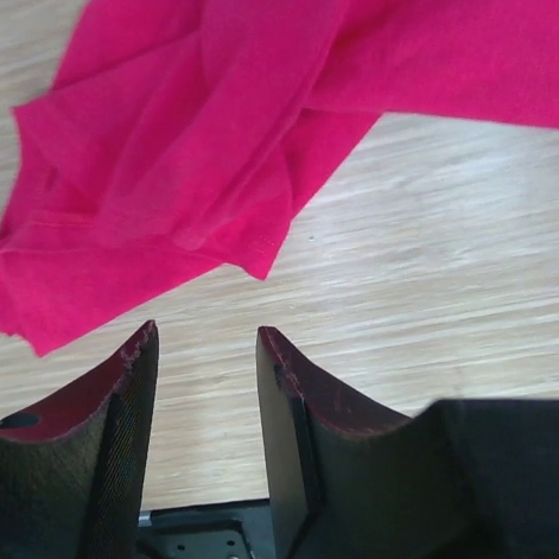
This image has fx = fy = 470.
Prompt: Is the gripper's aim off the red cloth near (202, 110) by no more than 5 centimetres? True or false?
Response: True

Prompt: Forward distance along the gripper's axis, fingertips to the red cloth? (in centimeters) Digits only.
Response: 8.4

